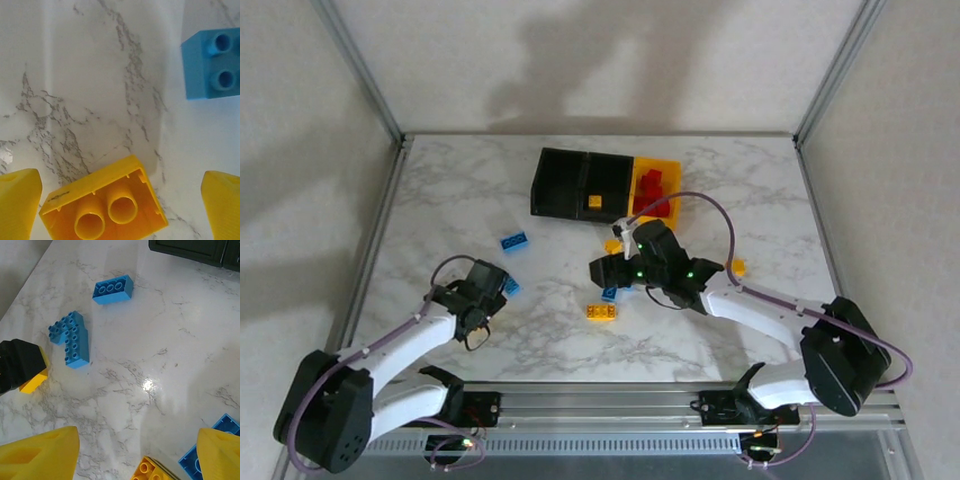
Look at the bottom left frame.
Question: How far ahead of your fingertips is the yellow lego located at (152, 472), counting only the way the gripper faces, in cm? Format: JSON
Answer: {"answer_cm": 6}

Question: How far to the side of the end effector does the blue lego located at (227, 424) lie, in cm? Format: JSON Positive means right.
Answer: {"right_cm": 8}

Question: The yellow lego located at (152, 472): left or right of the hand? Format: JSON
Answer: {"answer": "right"}

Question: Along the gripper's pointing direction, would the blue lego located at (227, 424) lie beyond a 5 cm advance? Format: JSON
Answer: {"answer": true}

